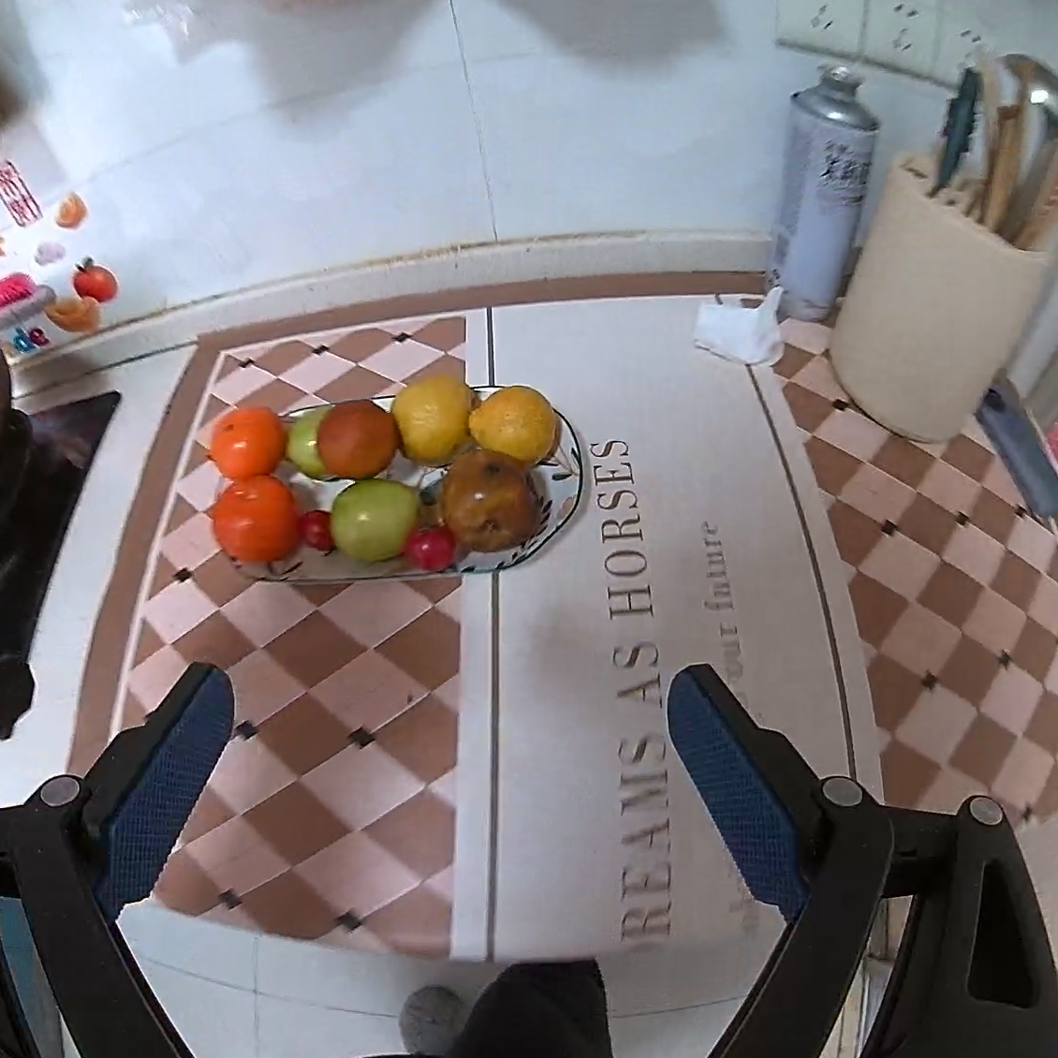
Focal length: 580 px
A pointer held at the brown pear at <487, 498> should indicate the grey spray can at <827, 183>. Which way in the image does it aim horizontally, right or left? Right
With the camera looking straight north, which compass direction, east or west, leads from the crumpled white tissue at <743, 329> toward the brown pear at <487, 498>? West
Which is nearer to bumping into the top border of the picture: the crumpled white tissue at <743, 329> or the brown pear at <487, 498>? The crumpled white tissue
Rejecting the object shown higher in the frame, which of the grey spray can at <827, 183> or the brown pear at <487, 498> would be chosen? The brown pear
